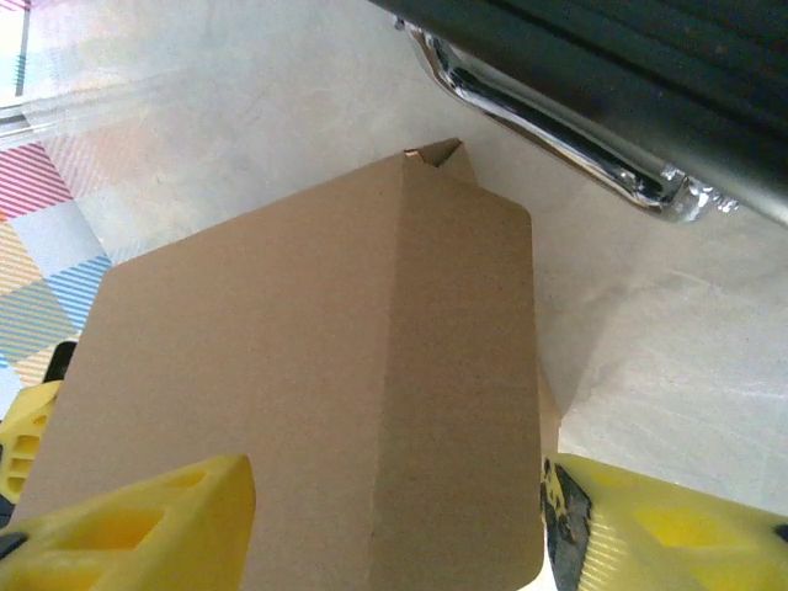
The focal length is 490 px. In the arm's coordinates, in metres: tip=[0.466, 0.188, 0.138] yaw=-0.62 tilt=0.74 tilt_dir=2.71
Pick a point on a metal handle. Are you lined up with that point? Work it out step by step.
Metal handle: at (542, 123)
Where the gripper would land, going straight down: (627, 249)
Error right in the picture ≈ -0.033 m
Error up in the picture ≈ 0.040 m
Picture right, in the arm's axes = (cos(yaw), sin(yaw)) = (cos(-0.62), sin(-0.62)) = (0.814, -0.581)
Picture up, in the arm's axes = (-sin(yaw), cos(yaw)) = (0.581, 0.814)
Move = error right × picture right + error up × picture up = -0.033 × (0.814, -0.581) + 0.040 × (0.581, 0.814) = (-0.004, 0.052) m
Goal = tip + move = (0.466, 0.188) + (-0.004, 0.052) = (0.462, 0.240) m
Length of the move = √((-0.004)² + 0.052²) = 0.052 m
Lined up (within 0.02 m)? 0.052 ≥ 0.02, so no
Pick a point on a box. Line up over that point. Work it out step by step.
Box: at (406, 369)
Where the gripper would land, going straight down: (627, 249)
Error right in the picture ≈ -0.024 m
Error up in the picture ≈ -0.007 m
Picture right, in the arm's axes = (cos(yaw), sin(yaw)) = (cos(-0.62), sin(-0.62)) = (0.814, -0.581)
Picture up, in the arm's axes = (-sin(yaw), cos(yaw)) = (0.581, 0.814)
Move = error right × picture right + error up × picture up = -0.024 × (0.814, -0.581) + (-0.007) × (0.581, 0.814) = (-0.024, 0.008) m
Goal = tip + move = (0.466, 0.188) + (-0.024, 0.008) = (0.442, 0.196) m
Length of the move = √((-0.024)² + 0.008²) = 0.025 m
Lined up to begin with (within 0.02 m)? 0.025 ≥ 0.02, so no
